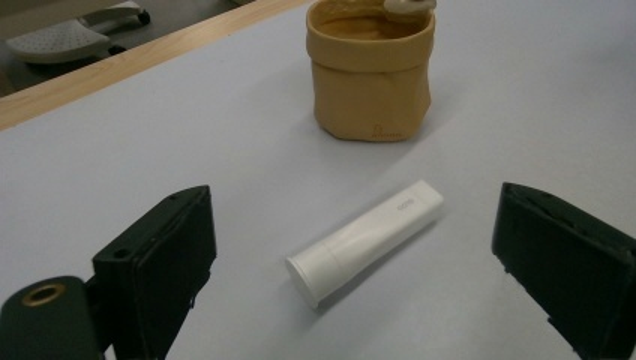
Question: Teleop here, how wide is the white plastic tube so I can set the jaws? Reply in plain English.
Answer: About 2.3 centimetres.

Question: How far is the white plastic tube seen at (363, 239) to the tan paper-like pouch seen at (371, 71)? Reply in plain English.
Answer: It comes to 9.5 centimetres.

